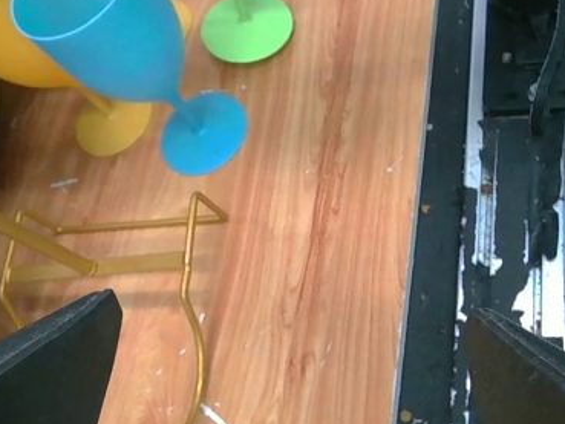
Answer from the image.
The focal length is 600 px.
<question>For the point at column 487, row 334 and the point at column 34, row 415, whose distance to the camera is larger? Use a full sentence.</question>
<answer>Of the pair the point at column 487, row 334 and the point at column 34, row 415, the one farther out is the point at column 487, row 334.</answer>
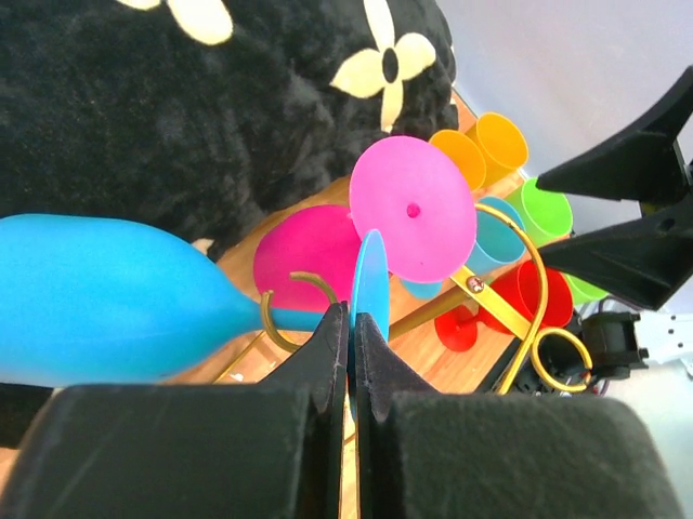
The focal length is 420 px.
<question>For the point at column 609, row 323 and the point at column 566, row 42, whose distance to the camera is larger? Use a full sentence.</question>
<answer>Of the pair the point at column 609, row 323 and the point at column 566, row 42, the one farther out is the point at column 566, row 42.</answer>
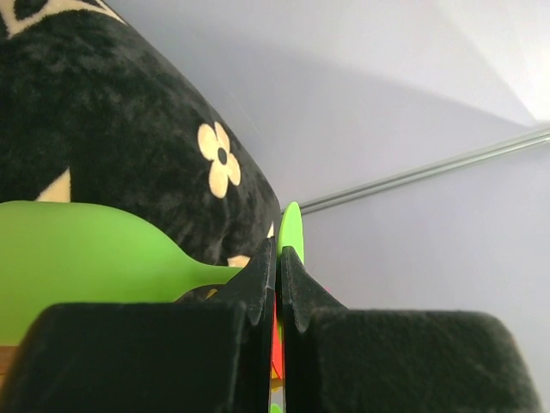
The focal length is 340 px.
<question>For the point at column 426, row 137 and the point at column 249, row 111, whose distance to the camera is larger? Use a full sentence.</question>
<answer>Of the pair the point at column 426, row 137 and the point at column 249, row 111, the one farther out is the point at column 426, row 137.</answer>
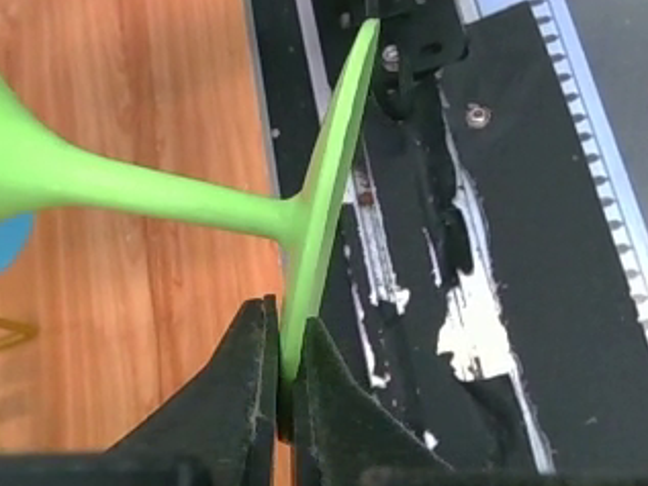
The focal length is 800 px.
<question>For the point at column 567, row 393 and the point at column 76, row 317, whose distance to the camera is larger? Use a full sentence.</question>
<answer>Of the pair the point at column 567, row 393 and the point at column 76, row 317, the one farther out is the point at column 76, row 317.</answer>
